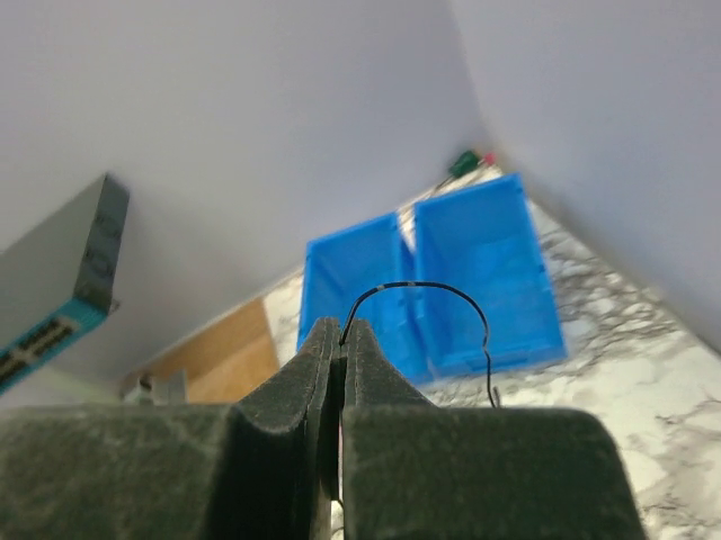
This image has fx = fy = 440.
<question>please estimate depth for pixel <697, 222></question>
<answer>0.412 meters</answer>
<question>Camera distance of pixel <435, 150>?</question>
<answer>0.791 meters</answer>
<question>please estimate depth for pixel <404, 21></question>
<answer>0.640 meters</answer>
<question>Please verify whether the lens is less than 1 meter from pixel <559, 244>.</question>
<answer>yes</answer>
